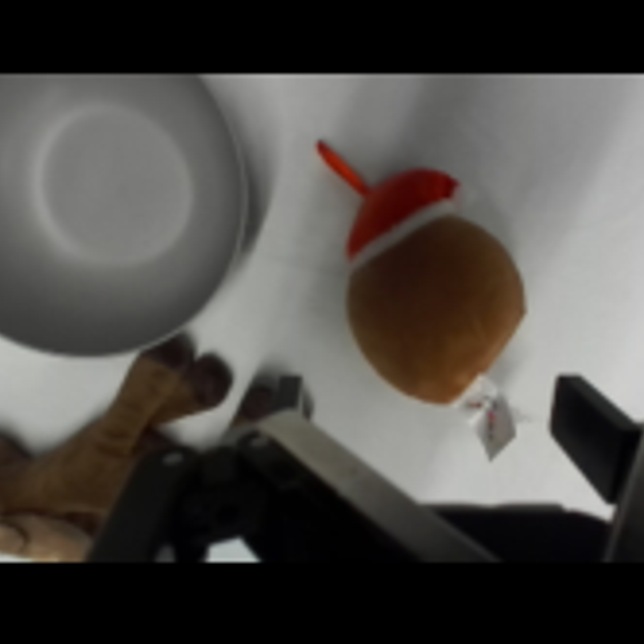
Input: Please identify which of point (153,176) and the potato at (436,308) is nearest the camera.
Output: The potato at (436,308).
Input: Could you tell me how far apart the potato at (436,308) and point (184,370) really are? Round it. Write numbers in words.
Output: Seventeen centimetres.
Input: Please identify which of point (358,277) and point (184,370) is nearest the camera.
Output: Point (358,277).
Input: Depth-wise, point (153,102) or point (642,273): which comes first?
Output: Point (153,102).
